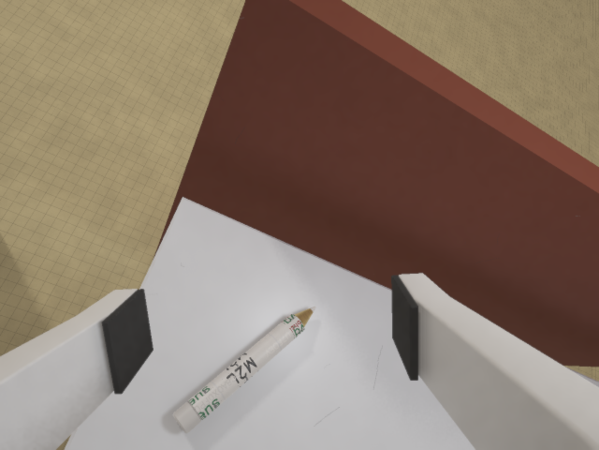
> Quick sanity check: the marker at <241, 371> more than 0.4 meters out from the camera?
no
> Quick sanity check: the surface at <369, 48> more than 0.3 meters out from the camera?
no
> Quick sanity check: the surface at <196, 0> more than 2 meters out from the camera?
no
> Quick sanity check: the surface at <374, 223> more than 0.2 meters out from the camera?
yes
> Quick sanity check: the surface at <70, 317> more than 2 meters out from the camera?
no
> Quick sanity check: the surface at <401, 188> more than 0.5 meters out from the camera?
no
